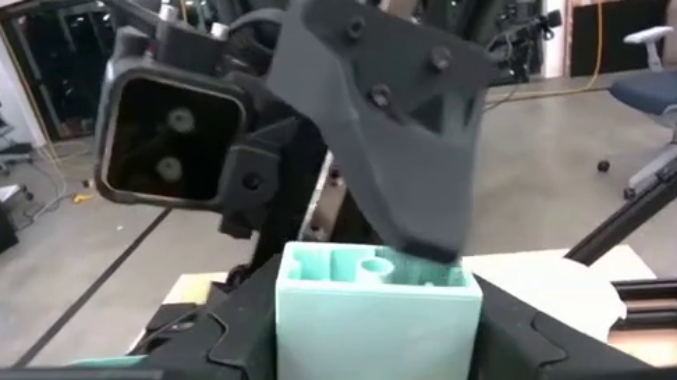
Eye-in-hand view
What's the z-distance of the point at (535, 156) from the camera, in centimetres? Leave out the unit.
316.2
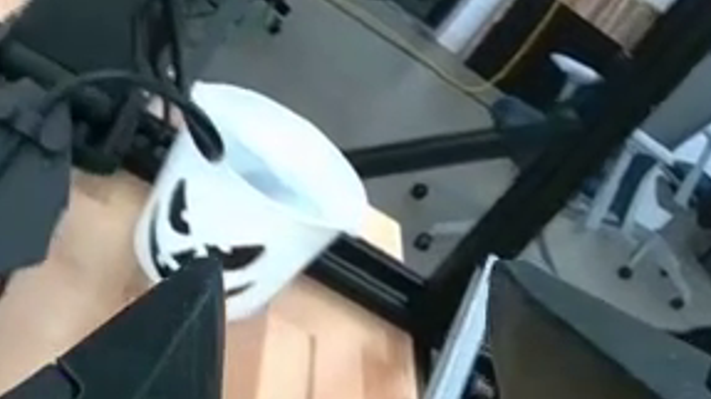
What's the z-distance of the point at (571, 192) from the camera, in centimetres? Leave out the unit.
65.1
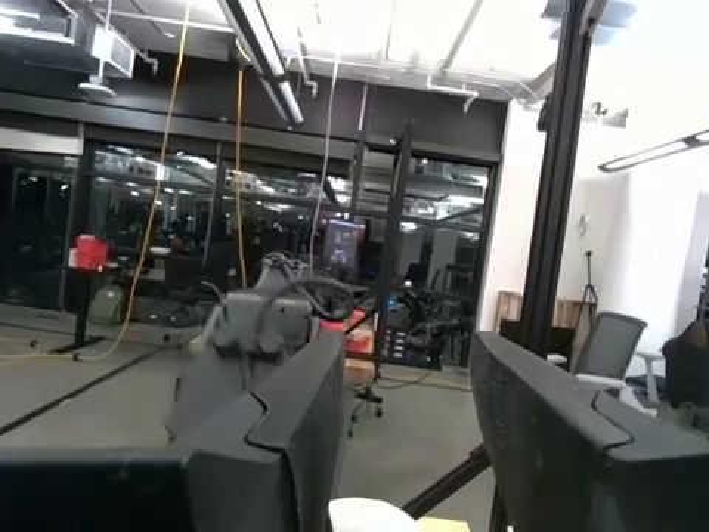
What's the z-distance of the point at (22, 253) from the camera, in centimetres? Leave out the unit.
495.2
